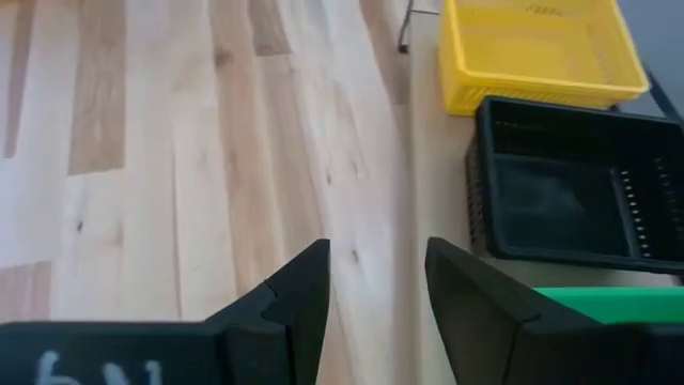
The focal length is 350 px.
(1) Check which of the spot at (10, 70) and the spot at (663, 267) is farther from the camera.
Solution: the spot at (10, 70)
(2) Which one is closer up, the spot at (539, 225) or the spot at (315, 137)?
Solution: the spot at (539, 225)
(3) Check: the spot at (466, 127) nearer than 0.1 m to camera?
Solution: no
